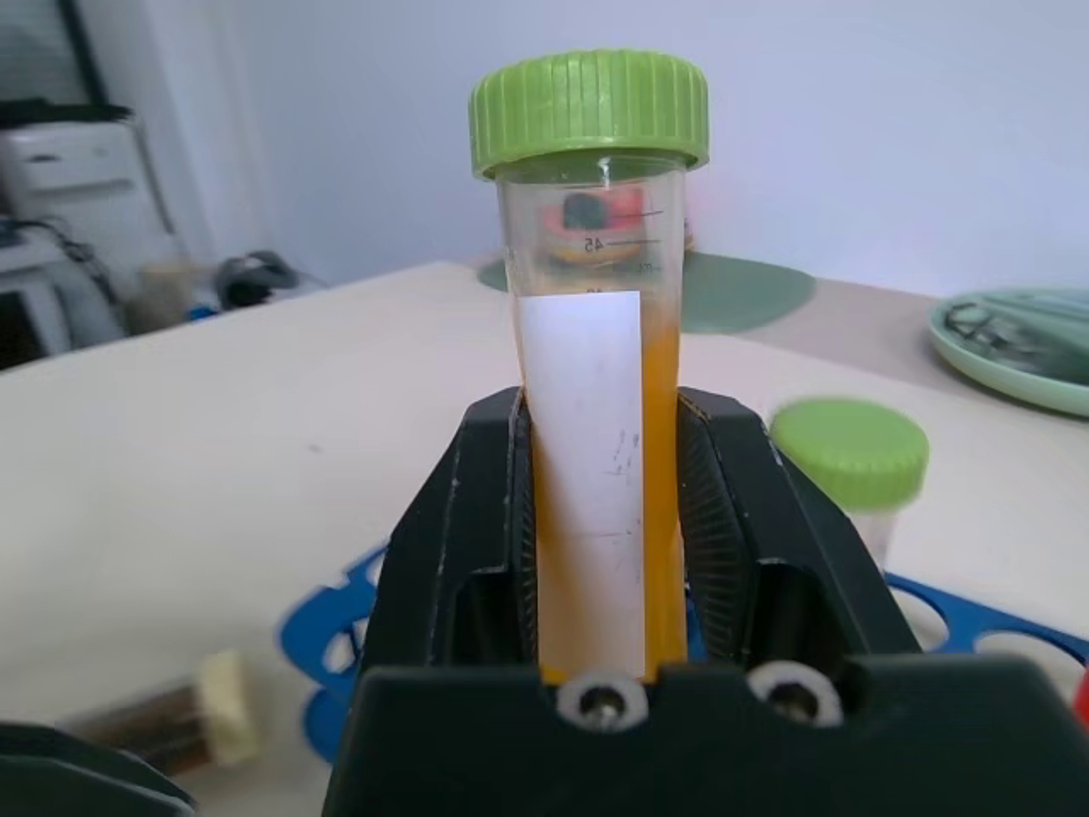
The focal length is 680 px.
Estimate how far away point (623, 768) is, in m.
0.051
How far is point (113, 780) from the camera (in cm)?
13.8
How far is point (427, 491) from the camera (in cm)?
7.6
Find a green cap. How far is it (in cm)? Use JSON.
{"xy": [575, 101], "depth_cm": 7.6}
